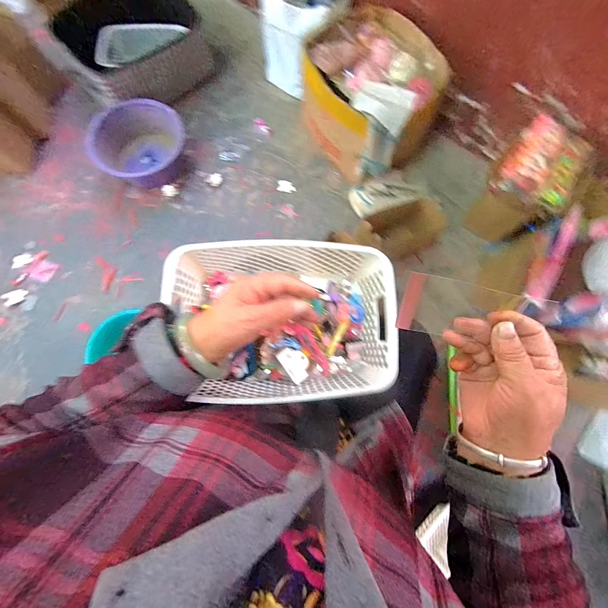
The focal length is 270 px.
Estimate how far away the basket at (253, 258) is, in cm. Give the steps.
Edges: (160, 300), (396, 300)
True size ≈ 33.3 cm
Apparent size = 396 - 160 = 236 px
Distance = focal length × true size / apparent size = 270 × 33.3 / 236 = 38.1 cm
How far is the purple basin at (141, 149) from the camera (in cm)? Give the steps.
Edges: (85, 144), (185, 144)
True size ≈ 33.0 cm
Apparent size = 185 - 85 = 100 px
Distance = focal length × true size / apparent size = 270 × 33.0 / 100 = 89.1 cm
